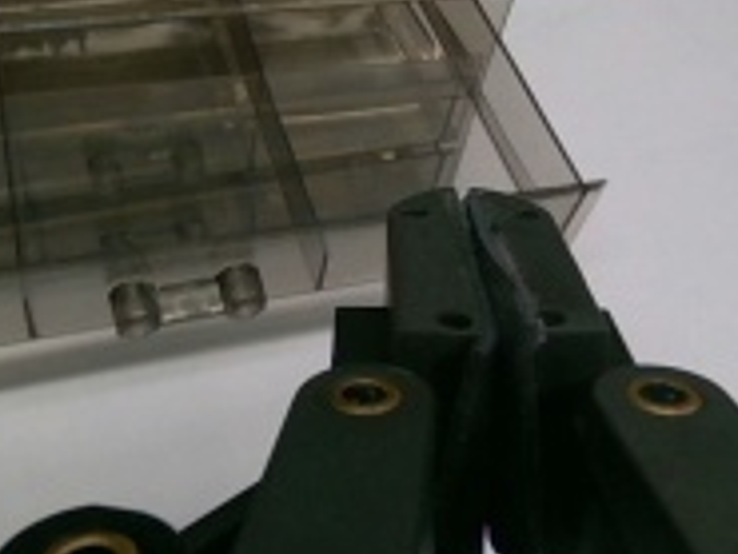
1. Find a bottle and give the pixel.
No bottle in this image
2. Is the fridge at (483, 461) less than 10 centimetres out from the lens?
No fridge visible
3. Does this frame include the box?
Yes
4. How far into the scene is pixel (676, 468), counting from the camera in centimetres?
6.6
